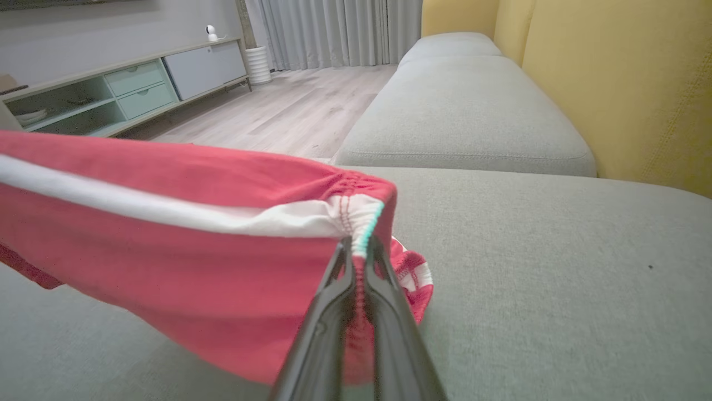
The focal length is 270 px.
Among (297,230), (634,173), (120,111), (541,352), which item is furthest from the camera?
(120,111)

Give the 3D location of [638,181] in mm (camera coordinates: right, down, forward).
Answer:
(517, -76, 479)

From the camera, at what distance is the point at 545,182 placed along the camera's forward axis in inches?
15.28

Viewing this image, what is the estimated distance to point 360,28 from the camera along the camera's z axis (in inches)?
127.91

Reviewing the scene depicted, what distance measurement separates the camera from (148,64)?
1855mm

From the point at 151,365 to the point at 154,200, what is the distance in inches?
7.96

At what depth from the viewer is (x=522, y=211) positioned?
32.7 centimetres

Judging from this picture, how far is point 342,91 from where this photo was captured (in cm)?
250.8

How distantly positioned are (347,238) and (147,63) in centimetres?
253.4

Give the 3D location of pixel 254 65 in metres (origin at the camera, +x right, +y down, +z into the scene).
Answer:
(-1.126, -1.733, 2.995)

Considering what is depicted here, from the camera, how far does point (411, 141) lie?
0.604m

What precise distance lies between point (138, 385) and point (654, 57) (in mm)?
830

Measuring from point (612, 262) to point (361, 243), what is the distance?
0.298m

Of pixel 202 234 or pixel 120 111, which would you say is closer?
pixel 202 234

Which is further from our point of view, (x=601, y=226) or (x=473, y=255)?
(x=601, y=226)

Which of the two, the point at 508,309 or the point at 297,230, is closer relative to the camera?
the point at 297,230

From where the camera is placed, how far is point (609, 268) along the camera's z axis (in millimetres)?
251

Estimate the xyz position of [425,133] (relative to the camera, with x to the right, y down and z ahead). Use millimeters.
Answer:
(155, -199, 612)

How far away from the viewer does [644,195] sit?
347 millimetres

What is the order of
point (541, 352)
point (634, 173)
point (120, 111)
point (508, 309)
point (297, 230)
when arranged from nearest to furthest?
point (297, 230)
point (541, 352)
point (508, 309)
point (634, 173)
point (120, 111)

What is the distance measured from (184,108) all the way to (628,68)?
319.3cm

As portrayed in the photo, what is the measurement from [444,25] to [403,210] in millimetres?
2639

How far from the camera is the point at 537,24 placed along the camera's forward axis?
42.94 inches
